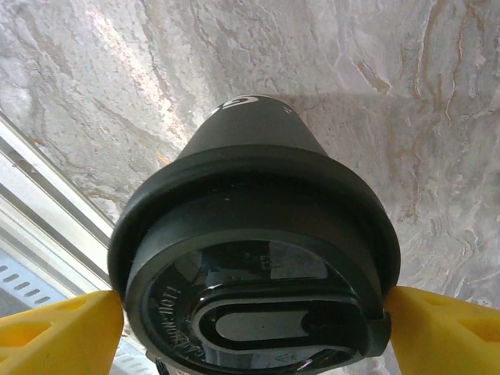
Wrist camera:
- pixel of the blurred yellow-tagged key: not in this picture
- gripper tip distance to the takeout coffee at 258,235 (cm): 3.6
